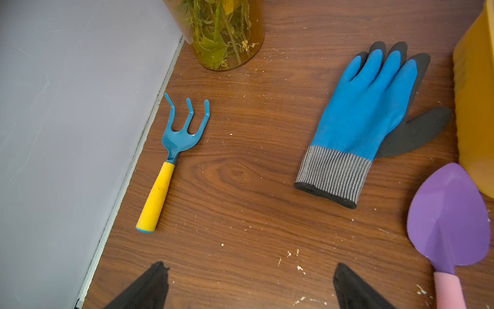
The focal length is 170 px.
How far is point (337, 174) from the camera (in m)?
0.22
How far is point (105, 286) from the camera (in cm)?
26.5
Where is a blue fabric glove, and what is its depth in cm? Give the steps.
Pixel: (361, 114)
Edge pixels: (341, 205), (418, 54)
Apparent span = sqrt((418 - 341)^2 + (205 - 54)^2) = 169 px
Real span: about 22.9 cm
Distance = focal length * real span / apparent span = 170 * 22.9 / 169 = 23.0 cm
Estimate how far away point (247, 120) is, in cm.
29.4
